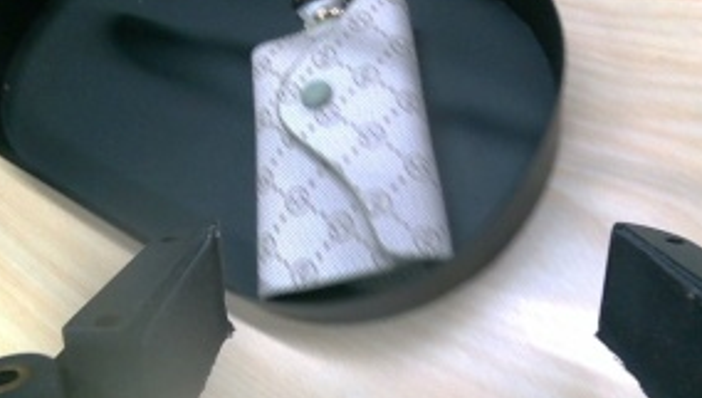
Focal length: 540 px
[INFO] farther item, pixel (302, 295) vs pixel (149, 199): Pixel (149, 199)
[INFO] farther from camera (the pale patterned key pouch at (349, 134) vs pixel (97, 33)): Pixel (97, 33)
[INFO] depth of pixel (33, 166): 10.1 inches
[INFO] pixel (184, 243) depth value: 3.5 inches
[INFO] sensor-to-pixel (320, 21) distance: 8.4 inches
